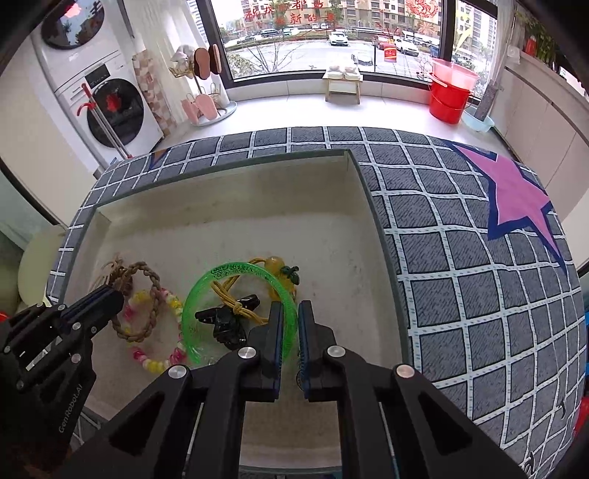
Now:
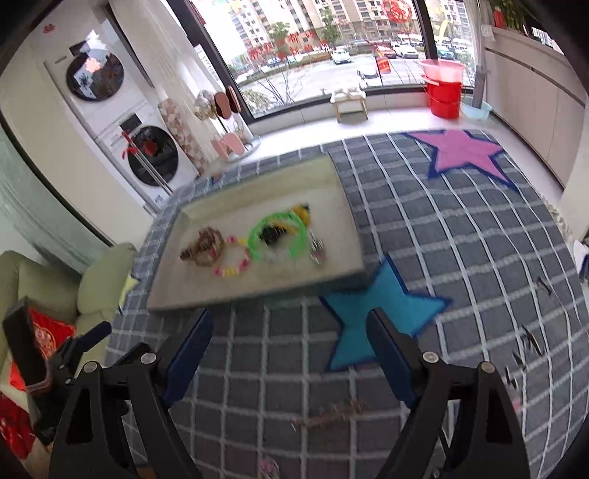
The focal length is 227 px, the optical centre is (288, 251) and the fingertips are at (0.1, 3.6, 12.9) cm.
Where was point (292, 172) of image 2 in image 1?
[278, 173]
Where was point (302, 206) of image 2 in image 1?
[285, 268]
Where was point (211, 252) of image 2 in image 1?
[126, 311]
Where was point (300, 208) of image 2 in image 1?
[281, 270]
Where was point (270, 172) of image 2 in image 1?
[236, 166]
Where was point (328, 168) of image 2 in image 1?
[345, 179]
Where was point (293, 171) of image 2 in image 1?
[280, 171]
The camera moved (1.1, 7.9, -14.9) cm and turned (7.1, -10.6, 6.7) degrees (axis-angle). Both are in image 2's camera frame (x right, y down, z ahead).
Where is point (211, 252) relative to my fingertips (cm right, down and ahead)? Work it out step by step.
Same point in image 1: (126, 311)
Lens distortion: too large to triangulate
Estimated depth ≈ 31.1 cm
Right of the camera ≈ -10.9 cm
Down from the camera ≈ 0.1 cm
Offset = (right, down, depth) - fingertips = (-10.9, 0.1, 31.1) - (0.1, 3.6, 12.9) = (-11.0, -3.5, 18.2) cm
Between the fingers? no
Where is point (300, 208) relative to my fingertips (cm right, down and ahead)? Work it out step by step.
Same point in image 1: (281, 270)
Lens distortion: small
With the camera's turn undone = (281, 270) rotated by (-7.1, 10.6, -6.7) degrees = (328, 297)
Shift in y = 297 - 208 = 89 px
Pixels from centre = 297 - 251 = 46 px
Depth = (focal length · move down - pixels from centre · move ahead) / shift = (227 · 7.9 - 46 · (-14.9)) / 89 = (1793.3 - (-685.4)) / 89 = 2478.7 / 89 = 27.9 cm
Right of the camera ≈ 1.6 cm
Down from the camera ≈ -5.4 cm
Offset = (right, down, depth) - fingertips = (1.6, -5.4, 27.9) - (0.1, 3.6, 12.9) = (1.5, -9.0, 15.0) cm
Between the fingers? no
